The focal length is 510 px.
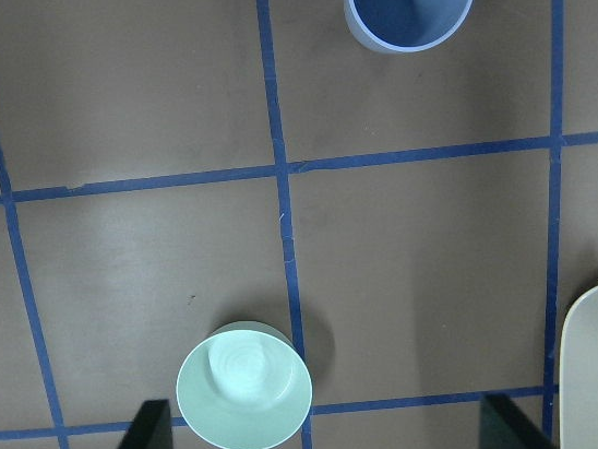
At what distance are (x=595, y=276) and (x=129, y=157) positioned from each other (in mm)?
430

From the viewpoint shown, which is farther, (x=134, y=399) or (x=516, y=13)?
(x=134, y=399)

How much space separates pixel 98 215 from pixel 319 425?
0.291m

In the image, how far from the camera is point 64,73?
418 millimetres

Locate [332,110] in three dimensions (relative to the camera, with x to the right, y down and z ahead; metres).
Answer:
(0.028, -0.096, 0.429)

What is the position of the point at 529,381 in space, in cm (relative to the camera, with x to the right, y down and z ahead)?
(22.2, 15.1, 49.3)

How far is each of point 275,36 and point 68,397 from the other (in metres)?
0.390

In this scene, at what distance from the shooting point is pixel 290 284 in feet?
1.527

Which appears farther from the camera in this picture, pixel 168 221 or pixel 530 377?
pixel 530 377

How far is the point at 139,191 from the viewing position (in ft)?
1.451

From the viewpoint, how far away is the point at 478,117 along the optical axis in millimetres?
432

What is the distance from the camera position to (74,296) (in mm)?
465

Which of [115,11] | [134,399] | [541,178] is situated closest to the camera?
[115,11]

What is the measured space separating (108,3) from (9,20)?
84mm

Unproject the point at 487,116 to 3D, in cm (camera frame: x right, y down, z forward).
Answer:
(15.8, -9.1, 43.2)

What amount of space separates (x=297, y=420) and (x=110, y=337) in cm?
19.0

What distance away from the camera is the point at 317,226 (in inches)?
17.82

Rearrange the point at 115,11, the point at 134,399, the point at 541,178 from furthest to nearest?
the point at 134,399
the point at 541,178
the point at 115,11

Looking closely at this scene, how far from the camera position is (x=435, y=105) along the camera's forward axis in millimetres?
429

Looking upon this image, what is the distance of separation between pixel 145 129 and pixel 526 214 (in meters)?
0.340

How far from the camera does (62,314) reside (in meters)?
0.469

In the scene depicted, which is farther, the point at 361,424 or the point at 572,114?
the point at 361,424

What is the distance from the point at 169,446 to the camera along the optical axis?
143mm
